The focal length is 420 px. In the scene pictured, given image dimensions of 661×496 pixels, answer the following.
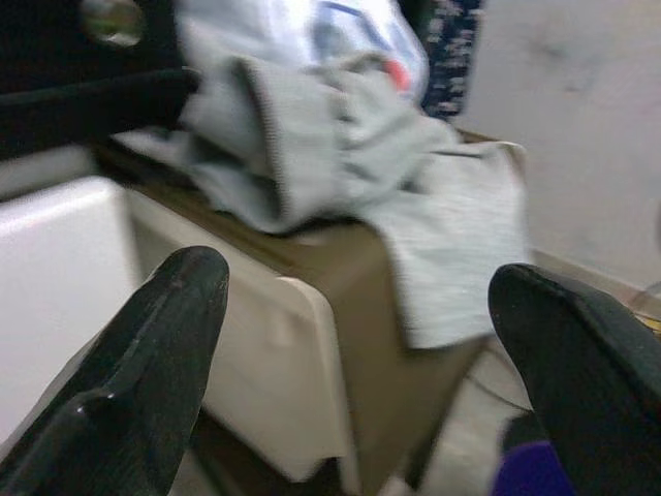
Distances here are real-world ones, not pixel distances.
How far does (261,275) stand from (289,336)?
4.1cm

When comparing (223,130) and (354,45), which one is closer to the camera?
(223,130)

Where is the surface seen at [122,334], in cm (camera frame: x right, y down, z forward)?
(-3.2, 1.3, 6.4)

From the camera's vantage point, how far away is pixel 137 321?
66 mm

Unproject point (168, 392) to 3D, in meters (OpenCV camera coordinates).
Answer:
(-0.027, 0.023, 0.069)

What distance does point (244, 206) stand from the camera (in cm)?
22.1

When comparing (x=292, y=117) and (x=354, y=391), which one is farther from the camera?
(x=354, y=391)

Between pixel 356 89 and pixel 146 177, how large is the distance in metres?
0.137

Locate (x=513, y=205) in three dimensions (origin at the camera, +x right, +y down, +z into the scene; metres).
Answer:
(0.148, -0.037, 0.341)

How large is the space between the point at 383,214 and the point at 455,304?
0.078 metres

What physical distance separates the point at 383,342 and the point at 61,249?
202mm

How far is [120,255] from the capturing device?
27.3 cm

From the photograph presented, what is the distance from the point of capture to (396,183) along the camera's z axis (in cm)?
30.3

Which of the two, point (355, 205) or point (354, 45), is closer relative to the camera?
point (355, 205)

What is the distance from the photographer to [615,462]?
0.201 ft

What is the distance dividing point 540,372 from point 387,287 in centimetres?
18.4

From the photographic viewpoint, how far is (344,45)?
37.8cm

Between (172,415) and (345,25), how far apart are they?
384 millimetres

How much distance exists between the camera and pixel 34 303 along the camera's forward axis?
0.803ft

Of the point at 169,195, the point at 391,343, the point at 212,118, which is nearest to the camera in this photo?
the point at 212,118

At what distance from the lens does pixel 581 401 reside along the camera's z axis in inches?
2.68

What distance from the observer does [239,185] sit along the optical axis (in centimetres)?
22.1

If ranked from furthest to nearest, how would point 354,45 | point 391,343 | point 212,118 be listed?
point 354,45 > point 391,343 > point 212,118
